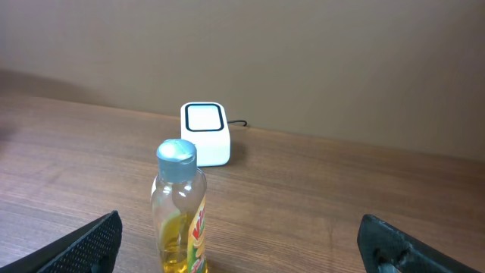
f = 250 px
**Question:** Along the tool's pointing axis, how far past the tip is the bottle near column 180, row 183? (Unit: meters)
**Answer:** The bottle near column 180, row 183 is 0.089 m ahead.

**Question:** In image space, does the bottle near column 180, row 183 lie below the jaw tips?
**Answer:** No.

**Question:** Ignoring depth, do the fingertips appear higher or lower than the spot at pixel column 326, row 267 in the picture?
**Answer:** In the picture, the fingertips appear higher than the spot at pixel column 326, row 267.

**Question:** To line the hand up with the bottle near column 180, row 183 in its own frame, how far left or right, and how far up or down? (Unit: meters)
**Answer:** The gripper should go 0.047 m left and 0.043 m down.

